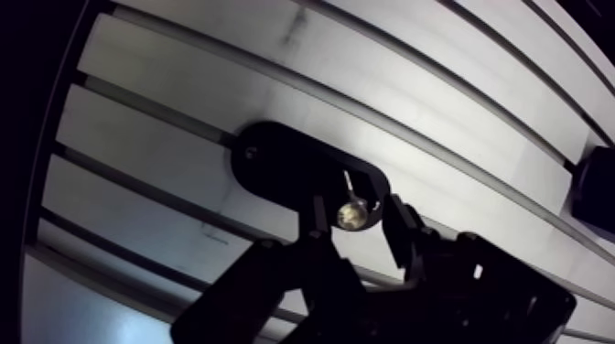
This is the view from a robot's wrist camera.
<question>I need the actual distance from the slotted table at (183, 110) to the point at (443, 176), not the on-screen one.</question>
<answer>Around 178 mm</answer>
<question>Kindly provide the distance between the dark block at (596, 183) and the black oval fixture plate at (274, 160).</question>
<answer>Around 285 mm</answer>
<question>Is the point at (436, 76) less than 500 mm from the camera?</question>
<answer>Yes</answer>
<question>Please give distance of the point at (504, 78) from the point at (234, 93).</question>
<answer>Around 195 mm</answer>
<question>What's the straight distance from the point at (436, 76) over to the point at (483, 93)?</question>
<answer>Around 40 mm</answer>
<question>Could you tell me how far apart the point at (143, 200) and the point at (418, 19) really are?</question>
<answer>Around 216 mm</answer>
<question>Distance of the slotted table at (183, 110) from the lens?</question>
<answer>Around 203 mm</answer>
